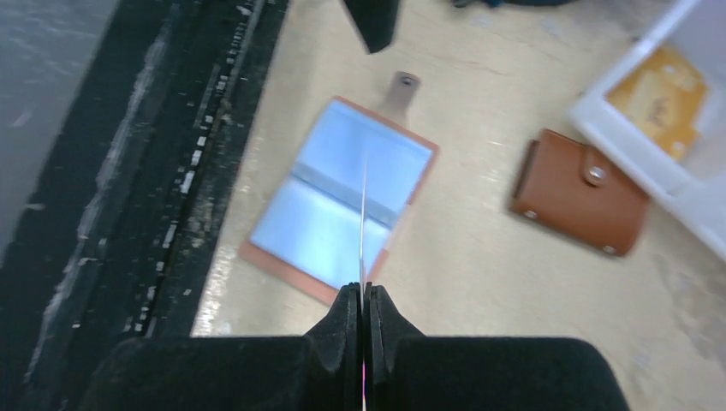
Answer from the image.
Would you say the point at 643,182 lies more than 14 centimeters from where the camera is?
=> Yes
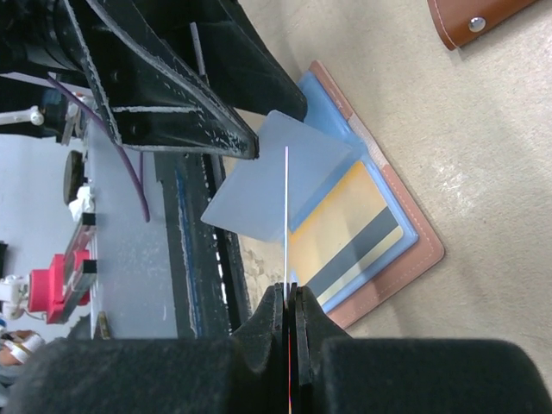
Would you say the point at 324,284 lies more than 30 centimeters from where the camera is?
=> No
